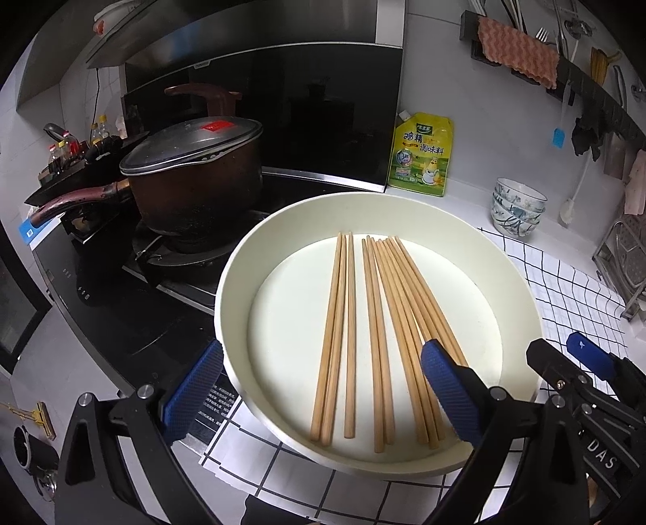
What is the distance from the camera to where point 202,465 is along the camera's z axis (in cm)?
13.4

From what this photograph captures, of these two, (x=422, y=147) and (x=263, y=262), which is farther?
(x=422, y=147)

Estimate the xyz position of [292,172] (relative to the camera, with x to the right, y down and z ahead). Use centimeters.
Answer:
(-6.7, -22.1, 52.3)

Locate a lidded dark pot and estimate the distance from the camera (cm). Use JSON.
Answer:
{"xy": [193, 174], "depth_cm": 20.8}

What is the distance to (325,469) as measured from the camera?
14.6 cm

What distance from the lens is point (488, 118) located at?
1.162 ft

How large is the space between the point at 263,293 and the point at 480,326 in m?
0.233

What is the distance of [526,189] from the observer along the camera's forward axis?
0.363 m

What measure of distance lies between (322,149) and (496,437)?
1.709 feet

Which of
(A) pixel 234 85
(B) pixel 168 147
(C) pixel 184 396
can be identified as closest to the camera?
(C) pixel 184 396

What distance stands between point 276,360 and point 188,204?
18.3 cm

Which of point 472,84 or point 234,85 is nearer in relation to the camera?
point 472,84

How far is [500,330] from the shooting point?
8.39 inches

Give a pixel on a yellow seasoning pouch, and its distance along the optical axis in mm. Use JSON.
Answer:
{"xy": [422, 156], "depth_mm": 450}

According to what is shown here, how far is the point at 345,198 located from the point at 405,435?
25.6 centimetres

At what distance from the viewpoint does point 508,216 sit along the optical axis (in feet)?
1.171

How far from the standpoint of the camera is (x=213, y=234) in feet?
0.888

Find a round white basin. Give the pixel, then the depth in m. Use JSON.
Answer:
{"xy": [520, 283], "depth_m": 0.196}

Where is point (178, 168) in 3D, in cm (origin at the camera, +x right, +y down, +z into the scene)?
(-14.0, -10.0, 19.7)

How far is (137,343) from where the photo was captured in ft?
0.703
